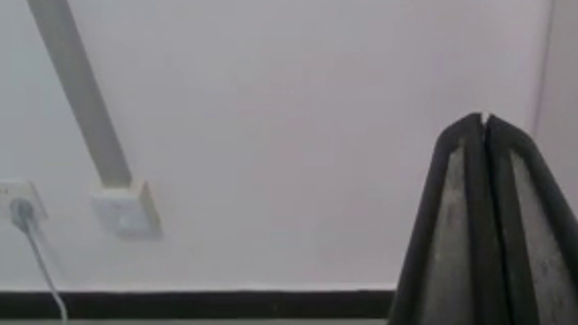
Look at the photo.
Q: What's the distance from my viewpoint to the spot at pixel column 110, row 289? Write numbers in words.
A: One hundred nineteen centimetres
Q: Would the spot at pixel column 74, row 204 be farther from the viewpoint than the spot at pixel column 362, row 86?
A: Yes
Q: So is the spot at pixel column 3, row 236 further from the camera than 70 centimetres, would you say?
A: Yes
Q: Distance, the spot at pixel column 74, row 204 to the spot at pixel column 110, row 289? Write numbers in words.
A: Twenty centimetres
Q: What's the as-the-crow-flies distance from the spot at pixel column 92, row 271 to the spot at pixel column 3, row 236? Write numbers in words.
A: Fourteen centimetres
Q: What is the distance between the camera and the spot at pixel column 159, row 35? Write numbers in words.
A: Eighty-five centimetres
